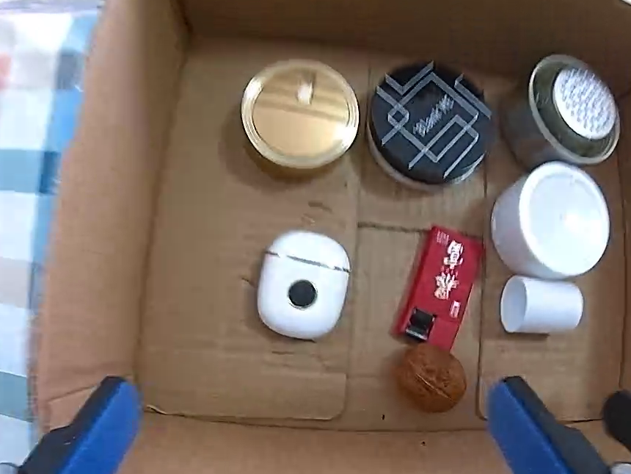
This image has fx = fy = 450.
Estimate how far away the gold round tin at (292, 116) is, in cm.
23.5
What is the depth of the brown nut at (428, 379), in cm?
23.6
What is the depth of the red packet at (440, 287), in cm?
25.9
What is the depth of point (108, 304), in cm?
18.9
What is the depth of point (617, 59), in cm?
22.2
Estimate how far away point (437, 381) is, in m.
0.222
